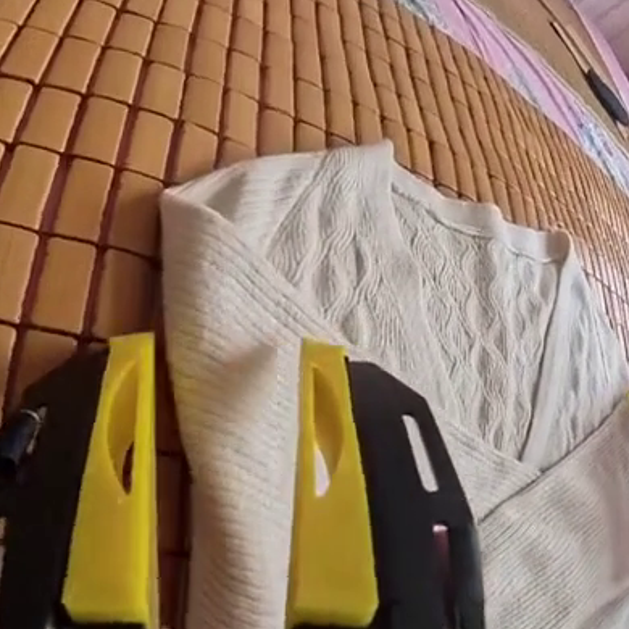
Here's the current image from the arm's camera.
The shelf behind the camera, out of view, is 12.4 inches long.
Compare the depth of the point at (236, 252) and the beige cardigan at pixel (418, 304); which is closer to the camera? Answer in a sentence. Of the beige cardigan at pixel (418, 304) and the point at (236, 252), the one nearer the lens is the point at (236, 252).
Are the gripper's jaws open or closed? They are open.
Is the point at (607, 336) or the point at (131, 49) the nearer one? Answer in a sentence. Of the point at (607, 336) and the point at (131, 49), the one in front from the camera's view is the point at (131, 49).
Tell me the distance between the point at (607, 336) and the beige cardigan at pixel (418, 304). Give it in millimeters. Answer in a sentence. The distance separating the point at (607, 336) and the beige cardigan at pixel (418, 304) is roughly 303 mm.
As seen in the photo, which lies farther from the camera: the point at (495, 16) or the point at (604, 591)? Answer in a sentence. Out of the point at (495, 16) and the point at (604, 591), the one further from the camera is the point at (495, 16).
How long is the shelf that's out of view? 12.4 inches
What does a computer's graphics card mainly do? A graphics card mainly processes and produces the images shown on a computer's screen.
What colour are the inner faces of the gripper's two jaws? The inner faces of the gripper's jaws are yellow.
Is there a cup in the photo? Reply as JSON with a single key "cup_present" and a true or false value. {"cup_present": false}
